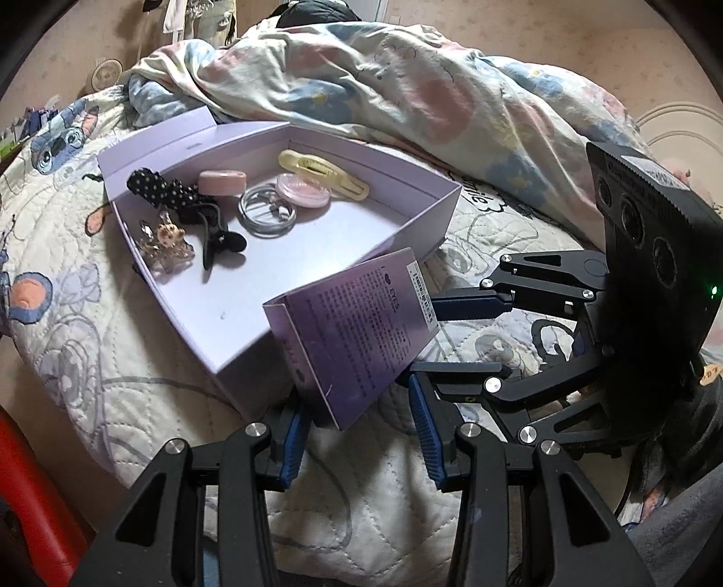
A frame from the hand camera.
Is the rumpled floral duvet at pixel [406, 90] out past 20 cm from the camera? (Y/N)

Y

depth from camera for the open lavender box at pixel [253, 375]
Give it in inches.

About 4.3 in from the camera.

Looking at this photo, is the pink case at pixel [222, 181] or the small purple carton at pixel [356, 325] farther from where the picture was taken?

The pink case.

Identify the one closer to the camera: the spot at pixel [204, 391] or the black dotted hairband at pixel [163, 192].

Looks like the spot at pixel [204, 391].

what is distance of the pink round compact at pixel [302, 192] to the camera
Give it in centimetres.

It's 23.8 cm away.

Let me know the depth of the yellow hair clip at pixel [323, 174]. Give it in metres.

Roughly 0.260 m from the viewpoint.

